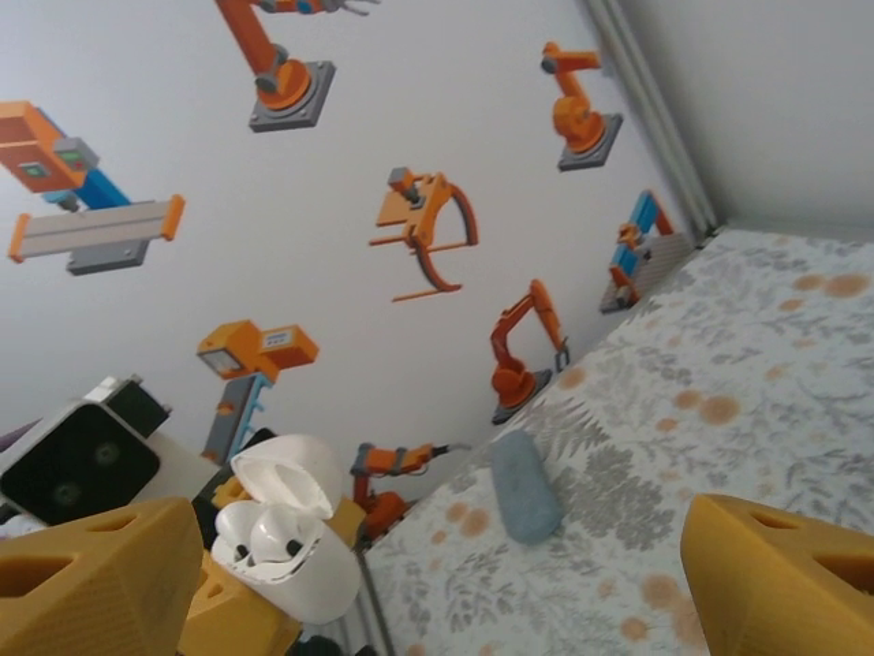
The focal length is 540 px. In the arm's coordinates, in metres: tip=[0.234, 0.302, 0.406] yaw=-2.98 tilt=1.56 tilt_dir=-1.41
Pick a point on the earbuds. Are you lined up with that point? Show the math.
Earbuds: at (260, 544)
Spot straight below the gripper: below the image
Offset right in the image ≈ -0.063 m
Offset up in the image ≈ 0.034 m
Image right, in the arm's axes = (cos(yaw), sin(yaw)) = (cos(-2.98), sin(-2.98)) = (-0.987, -0.161)
Image up, in the arm's axes = (-sin(yaw), cos(yaw)) = (0.161, -0.987)
Move = offset right × image right + offset up × image up = -0.063 × (-0.987, -0.161) + 0.034 × (0.161, -0.987) = (0.068, -0.023) m
Target = tip + move = (0.234, 0.302) + (0.068, -0.023) = (0.302, 0.279) m
Length of the move = √(0.068² + (-0.023)²) = 0.072 m
Lined up (within 0.02 m)? 0.072 ≥ 0.02, so no
